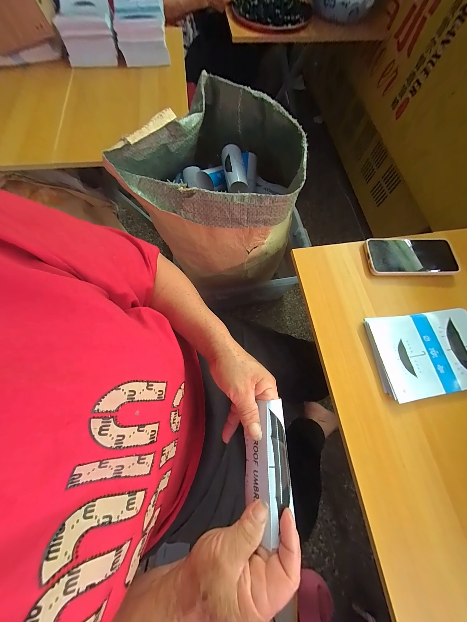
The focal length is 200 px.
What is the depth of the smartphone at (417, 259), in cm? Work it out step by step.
Edge pixels: (366, 256), (455, 257)
Physical size across the view ≈ 16.5 cm
Apparent size = √((455 - 366)² + (257 - 256)²) = 89 px
Distance from the camera = focal length × physical size / apparent size = 200 × 16.5 / 89 = 37.1 cm
